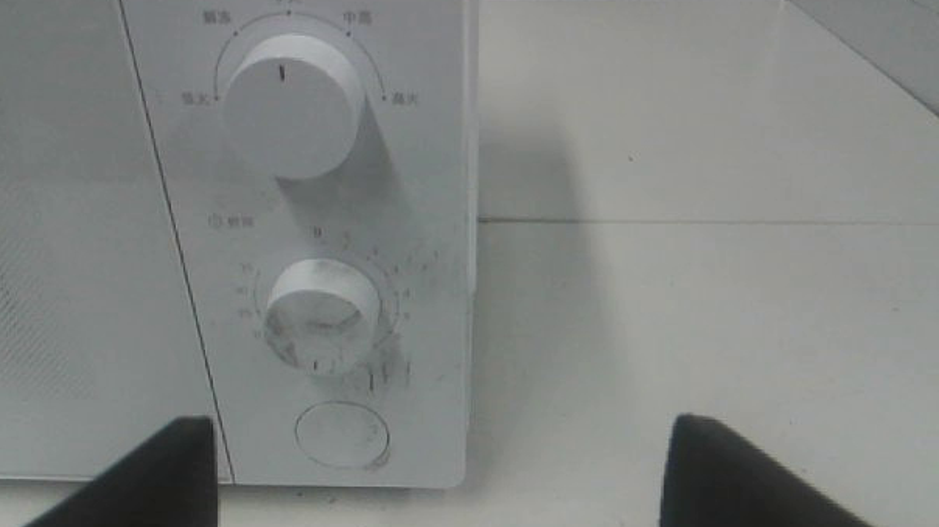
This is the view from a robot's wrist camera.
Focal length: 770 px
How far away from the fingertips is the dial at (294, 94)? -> Estimated at 4.8 in.
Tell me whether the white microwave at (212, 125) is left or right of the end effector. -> It's left for the white microwave at (212, 125).
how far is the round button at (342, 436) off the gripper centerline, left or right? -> 1.4 in to the left, approximately.
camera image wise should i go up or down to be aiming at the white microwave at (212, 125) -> Nudge it up.
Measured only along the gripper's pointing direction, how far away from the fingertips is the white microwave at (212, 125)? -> 5.2 in more.
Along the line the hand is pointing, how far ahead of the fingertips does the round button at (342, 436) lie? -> About 6.1 in.
